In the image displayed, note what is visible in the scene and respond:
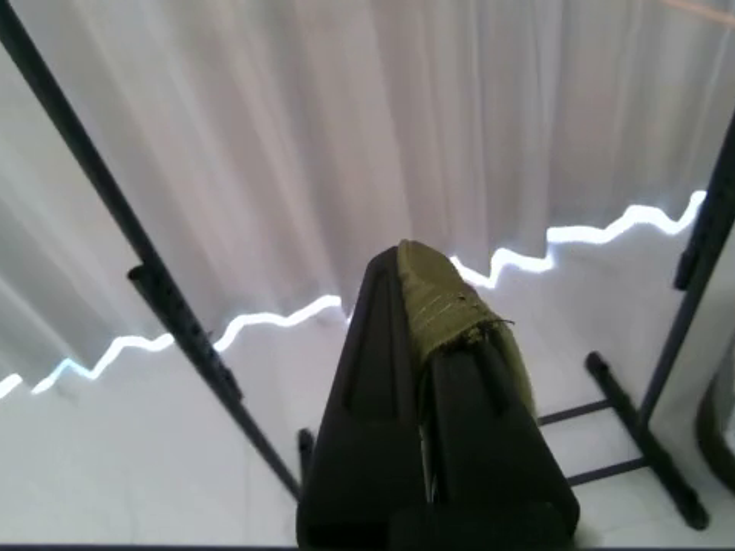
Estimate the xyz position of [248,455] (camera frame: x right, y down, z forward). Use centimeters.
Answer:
(-29.3, 44.2, 121.6)

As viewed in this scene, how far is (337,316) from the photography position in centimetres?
149.8

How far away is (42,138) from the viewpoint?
3.392 ft

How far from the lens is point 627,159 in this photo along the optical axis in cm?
138.2

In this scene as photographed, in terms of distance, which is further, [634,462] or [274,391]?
[274,391]

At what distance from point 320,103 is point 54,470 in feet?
3.753

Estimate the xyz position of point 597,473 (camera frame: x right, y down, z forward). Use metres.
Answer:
(0.478, 0.413, 1.037)

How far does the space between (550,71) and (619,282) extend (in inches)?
24.50

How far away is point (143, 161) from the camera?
1.125 metres

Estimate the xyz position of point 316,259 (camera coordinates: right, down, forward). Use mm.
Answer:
(-148, -46, 1417)

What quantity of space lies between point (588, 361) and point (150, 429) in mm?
1135

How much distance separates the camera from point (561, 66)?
1.173 m

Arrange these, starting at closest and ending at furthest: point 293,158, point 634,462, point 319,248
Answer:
point 634,462 → point 293,158 → point 319,248

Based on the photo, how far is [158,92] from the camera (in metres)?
1.032

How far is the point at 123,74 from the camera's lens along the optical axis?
997 millimetres

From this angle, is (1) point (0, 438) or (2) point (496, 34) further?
(1) point (0, 438)

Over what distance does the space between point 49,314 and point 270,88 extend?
880mm

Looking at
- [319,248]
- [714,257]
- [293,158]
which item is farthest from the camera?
[319,248]

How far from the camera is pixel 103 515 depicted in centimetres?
115.5

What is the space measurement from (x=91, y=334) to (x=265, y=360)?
1.700 feet

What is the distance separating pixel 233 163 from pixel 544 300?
2.995ft

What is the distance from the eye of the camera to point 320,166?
4.024 ft
